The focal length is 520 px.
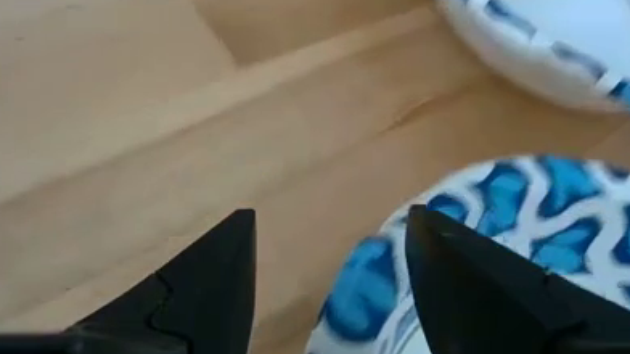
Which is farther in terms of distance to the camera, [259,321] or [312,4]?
[312,4]

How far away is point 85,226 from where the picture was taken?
5.59 inches

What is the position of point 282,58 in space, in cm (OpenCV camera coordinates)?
(-1.3, -4.5, 19.3)

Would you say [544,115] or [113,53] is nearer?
[113,53]

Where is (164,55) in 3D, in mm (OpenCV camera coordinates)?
(-53, -42, 176)

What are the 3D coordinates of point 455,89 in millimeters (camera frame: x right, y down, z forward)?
(57, -36, 217)

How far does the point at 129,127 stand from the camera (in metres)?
0.16

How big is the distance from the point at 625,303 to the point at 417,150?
3.20 inches

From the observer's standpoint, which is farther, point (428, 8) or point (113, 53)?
point (428, 8)

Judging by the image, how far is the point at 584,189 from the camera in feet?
0.51

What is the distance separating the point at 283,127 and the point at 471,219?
0.234 feet

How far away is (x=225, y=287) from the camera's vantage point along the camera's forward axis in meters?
0.08

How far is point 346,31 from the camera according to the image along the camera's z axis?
0.21 metres

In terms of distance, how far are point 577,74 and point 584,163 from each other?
0.04 metres

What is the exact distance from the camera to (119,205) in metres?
0.15

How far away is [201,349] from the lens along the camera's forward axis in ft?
0.21

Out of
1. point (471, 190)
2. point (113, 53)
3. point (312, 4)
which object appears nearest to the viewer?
point (471, 190)

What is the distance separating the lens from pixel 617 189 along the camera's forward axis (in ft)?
0.51

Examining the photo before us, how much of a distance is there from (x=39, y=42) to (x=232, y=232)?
0.381 feet

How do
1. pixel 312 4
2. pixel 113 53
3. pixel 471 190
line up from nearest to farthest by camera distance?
pixel 471 190 < pixel 113 53 < pixel 312 4

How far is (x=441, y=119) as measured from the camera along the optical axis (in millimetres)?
207

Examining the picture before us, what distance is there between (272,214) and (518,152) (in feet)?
0.36

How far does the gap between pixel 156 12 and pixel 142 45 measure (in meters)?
0.02
